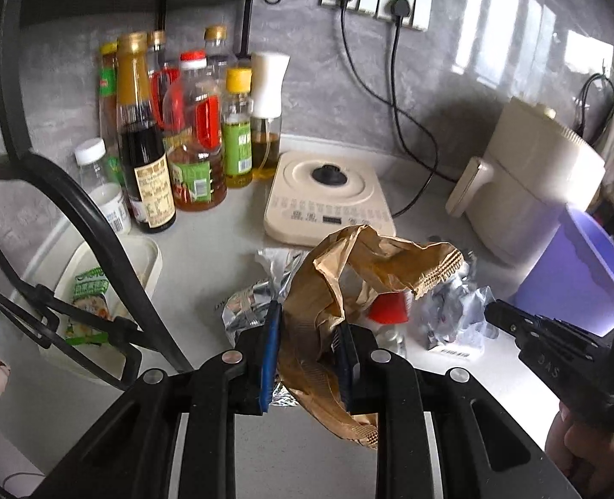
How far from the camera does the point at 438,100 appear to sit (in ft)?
1.245

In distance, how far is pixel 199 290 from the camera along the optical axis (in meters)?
0.261

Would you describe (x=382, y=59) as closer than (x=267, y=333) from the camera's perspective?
No

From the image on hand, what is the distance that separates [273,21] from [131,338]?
457 millimetres

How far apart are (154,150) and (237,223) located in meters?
0.146

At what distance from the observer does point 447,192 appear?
1.614ft

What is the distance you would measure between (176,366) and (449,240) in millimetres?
402

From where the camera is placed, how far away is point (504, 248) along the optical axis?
0.342 m

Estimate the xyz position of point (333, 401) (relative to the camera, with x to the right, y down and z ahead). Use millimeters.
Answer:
(12, 67, 103)

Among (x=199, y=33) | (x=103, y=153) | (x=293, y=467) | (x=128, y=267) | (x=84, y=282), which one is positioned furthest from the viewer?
(x=199, y=33)

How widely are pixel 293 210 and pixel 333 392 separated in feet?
0.843

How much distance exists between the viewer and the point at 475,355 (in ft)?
0.735

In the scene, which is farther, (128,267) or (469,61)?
(469,61)

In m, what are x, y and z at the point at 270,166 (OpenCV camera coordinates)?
(-0.061, -0.140, 0.424)

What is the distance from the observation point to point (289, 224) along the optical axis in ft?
1.022

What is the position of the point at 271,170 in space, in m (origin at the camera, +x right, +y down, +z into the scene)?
(-0.060, -0.134, 0.428)

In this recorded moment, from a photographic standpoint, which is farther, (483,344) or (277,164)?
(277,164)

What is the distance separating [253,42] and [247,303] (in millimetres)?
400

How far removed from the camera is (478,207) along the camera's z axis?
15.38 inches

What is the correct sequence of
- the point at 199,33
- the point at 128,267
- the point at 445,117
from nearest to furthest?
the point at 128,267 < the point at 199,33 < the point at 445,117

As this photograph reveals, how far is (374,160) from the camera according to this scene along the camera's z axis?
1.531ft

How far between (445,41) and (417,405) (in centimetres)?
50.8

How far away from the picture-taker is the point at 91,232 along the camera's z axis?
72 mm
